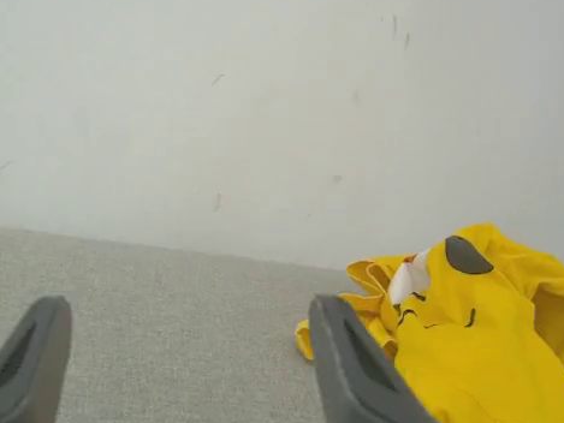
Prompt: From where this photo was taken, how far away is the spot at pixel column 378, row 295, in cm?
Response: 39.3 cm

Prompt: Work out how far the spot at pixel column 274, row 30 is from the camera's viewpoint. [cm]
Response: 56.3 cm

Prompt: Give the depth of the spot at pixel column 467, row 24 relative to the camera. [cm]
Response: 60.5 cm

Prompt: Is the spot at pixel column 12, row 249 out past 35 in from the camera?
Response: no

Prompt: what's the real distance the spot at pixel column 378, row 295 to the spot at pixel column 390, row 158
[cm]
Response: 28.3 cm

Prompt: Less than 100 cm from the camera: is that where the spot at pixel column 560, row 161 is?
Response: yes

